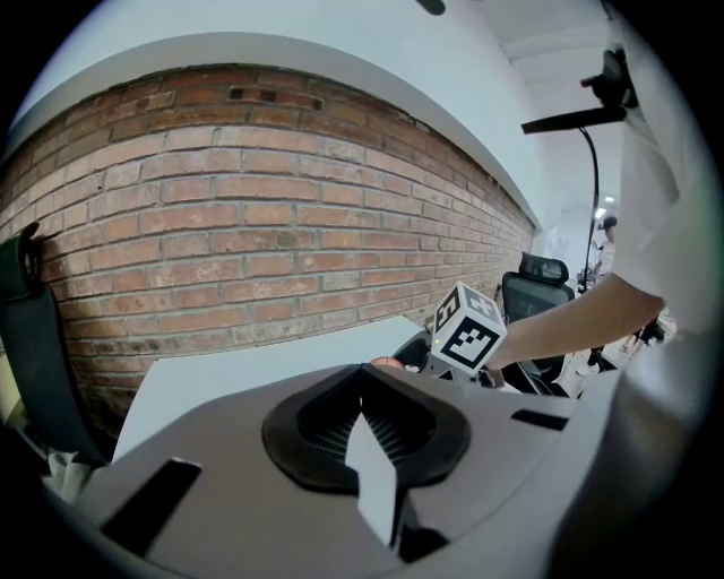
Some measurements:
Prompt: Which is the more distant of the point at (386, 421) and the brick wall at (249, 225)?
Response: brick wall at (249, 225)

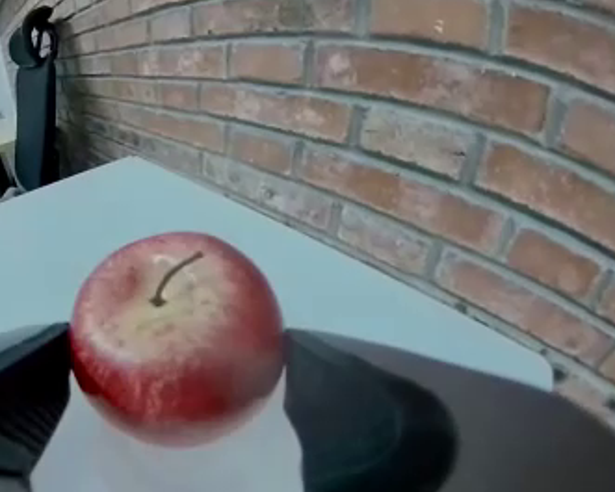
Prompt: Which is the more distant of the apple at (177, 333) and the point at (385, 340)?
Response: point at (385, 340)

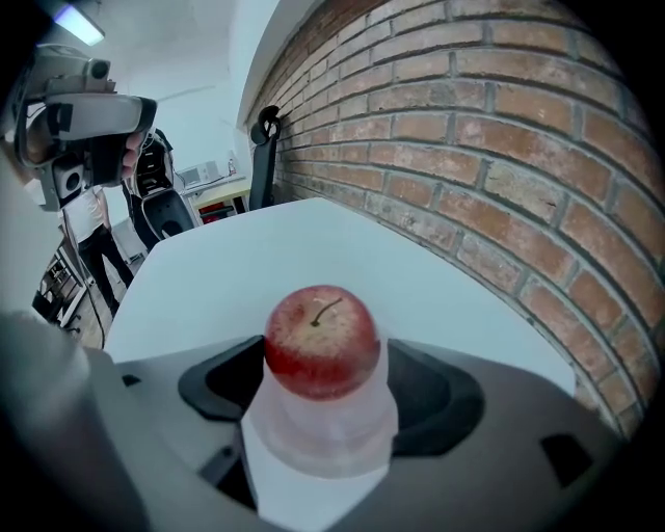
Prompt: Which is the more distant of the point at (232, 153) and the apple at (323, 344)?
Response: point at (232, 153)

